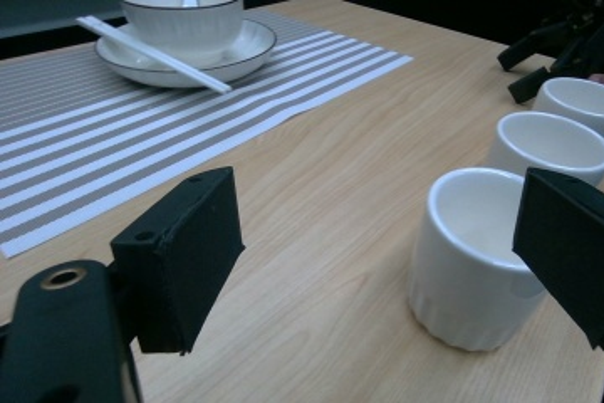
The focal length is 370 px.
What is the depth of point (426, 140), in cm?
32.6
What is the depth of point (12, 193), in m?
0.241
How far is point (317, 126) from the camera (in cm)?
32.9
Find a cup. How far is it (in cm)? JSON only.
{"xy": [477, 293], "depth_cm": 14.8}
